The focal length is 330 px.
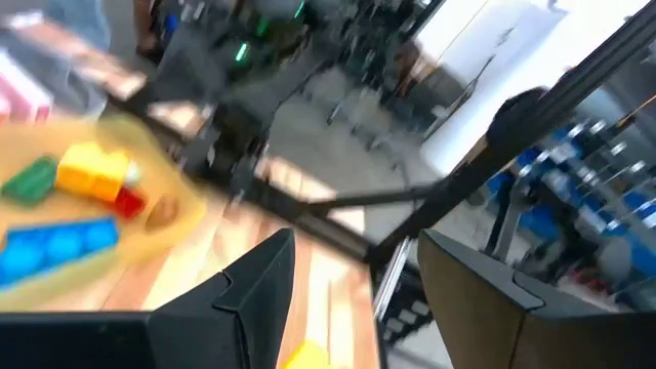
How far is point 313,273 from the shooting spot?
0.585m

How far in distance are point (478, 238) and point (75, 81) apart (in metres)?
4.061

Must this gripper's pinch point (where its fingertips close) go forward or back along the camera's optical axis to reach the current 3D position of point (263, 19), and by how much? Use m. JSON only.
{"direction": "forward", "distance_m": 0.226}

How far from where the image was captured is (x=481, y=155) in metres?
0.534

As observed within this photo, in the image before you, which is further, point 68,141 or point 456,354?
point 68,141

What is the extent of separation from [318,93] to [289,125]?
920 mm

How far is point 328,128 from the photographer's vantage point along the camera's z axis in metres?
3.277

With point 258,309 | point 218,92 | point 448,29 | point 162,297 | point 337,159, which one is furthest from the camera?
point 448,29

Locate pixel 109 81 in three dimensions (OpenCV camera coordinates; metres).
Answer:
(-0.397, -0.191, 0.592)

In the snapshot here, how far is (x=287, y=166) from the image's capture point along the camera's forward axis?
0.771 m

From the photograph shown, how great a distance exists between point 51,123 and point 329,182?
2.166m

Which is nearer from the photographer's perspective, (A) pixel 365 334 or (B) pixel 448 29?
(A) pixel 365 334

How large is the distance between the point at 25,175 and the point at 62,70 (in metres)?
0.185

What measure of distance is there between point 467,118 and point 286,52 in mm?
3871

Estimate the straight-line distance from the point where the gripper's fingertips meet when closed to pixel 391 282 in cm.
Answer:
55.0

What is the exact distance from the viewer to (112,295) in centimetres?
36.3

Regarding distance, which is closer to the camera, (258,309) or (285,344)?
(258,309)

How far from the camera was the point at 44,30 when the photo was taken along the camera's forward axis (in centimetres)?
57.8

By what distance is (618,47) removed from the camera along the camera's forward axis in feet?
1.480

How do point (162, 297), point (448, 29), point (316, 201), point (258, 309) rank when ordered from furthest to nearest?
point (448, 29), point (316, 201), point (162, 297), point (258, 309)

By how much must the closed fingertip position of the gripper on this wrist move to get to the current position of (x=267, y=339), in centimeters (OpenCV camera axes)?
(-2.4, 1.5, -3.6)

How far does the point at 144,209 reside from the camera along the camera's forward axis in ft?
1.457

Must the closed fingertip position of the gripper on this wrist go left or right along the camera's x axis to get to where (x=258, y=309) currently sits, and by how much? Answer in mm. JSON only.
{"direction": "left", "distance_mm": 25}

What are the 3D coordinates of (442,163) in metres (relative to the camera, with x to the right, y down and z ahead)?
(1.388, -0.299, 4.108)

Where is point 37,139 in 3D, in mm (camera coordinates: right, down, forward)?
(-342, -56, 384)

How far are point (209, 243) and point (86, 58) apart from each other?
42.6 cm

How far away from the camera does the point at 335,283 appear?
602mm
